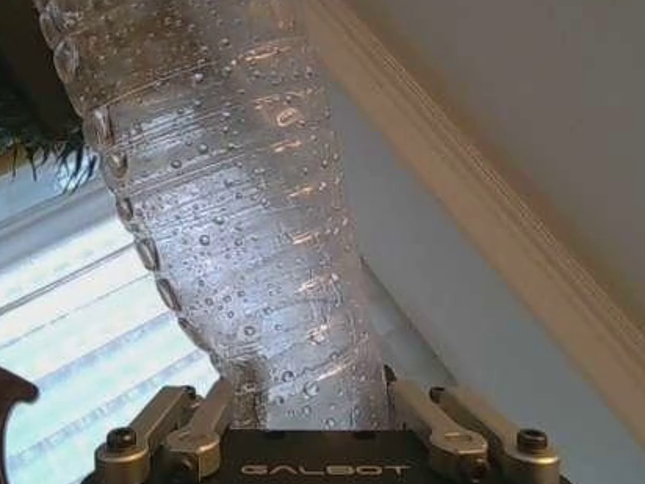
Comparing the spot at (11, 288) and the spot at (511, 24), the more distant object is the spot at (11, 288).
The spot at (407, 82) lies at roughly 224 cm from the camera.
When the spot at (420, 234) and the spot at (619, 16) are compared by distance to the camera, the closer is the spot at (619, 16).
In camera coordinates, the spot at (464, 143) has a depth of 217 cm.
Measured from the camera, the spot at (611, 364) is 192 cm away.
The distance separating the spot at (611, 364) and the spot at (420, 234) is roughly 73 cm.
